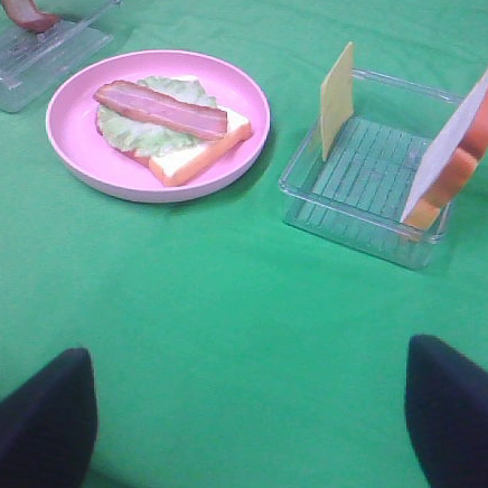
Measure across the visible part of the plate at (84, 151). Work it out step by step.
True span ≈ 20.0 cm
Edge pixels: (46, 126), (269, 126)
Apparent span = 269 − 46 = 223 px
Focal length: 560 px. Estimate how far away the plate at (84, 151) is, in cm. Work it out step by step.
Distance from the camera = focal length × true span ÷ apparent span = 560 × 20.0 ÷ 223 = 50.2 cm
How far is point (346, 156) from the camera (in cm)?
53.7
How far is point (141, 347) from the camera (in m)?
0.394
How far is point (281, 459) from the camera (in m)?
0.348
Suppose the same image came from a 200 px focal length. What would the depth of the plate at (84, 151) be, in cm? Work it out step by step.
Distance from the camera = focal length × true span ÷ apparent span = 200 × 20.0 ÷ 223 = 17.9 cm
